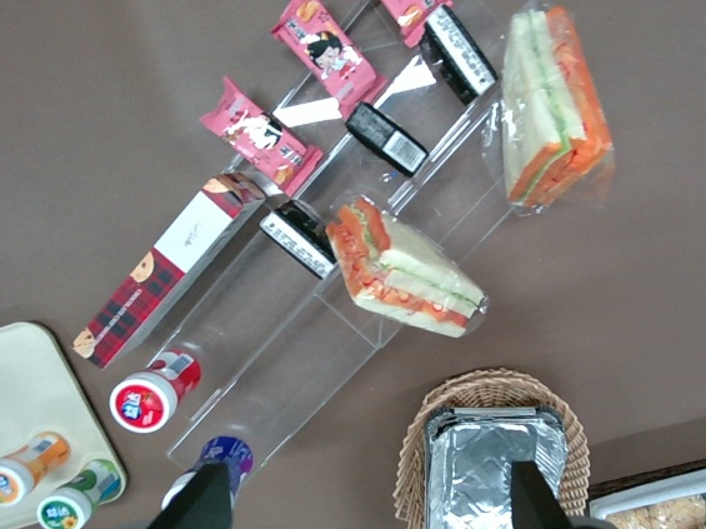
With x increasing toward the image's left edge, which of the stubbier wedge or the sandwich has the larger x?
The stubbier wedge.

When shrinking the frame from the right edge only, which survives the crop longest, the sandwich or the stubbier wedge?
The stubbier wedge.

